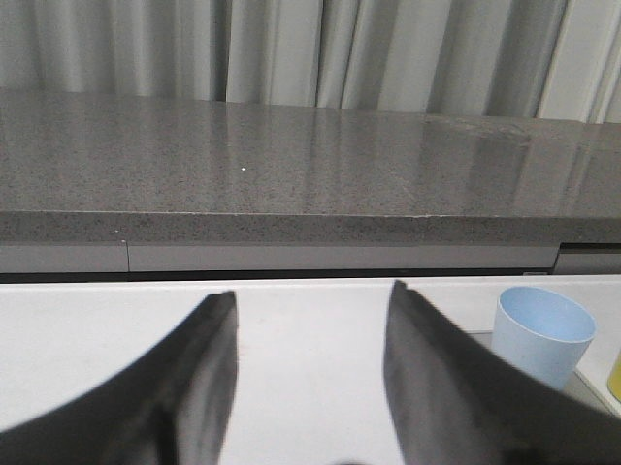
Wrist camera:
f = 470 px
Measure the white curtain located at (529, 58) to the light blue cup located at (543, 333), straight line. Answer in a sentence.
distance from the white curtain located at (529, 58) to the light blue cup located at (543, 333) is roughly 100.0 cm
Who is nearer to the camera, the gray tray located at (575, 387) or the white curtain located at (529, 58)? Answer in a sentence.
Of the gray tray located at (575, 387) and the white curtain located at (529, 58), nearest the camera position is the gray tray.
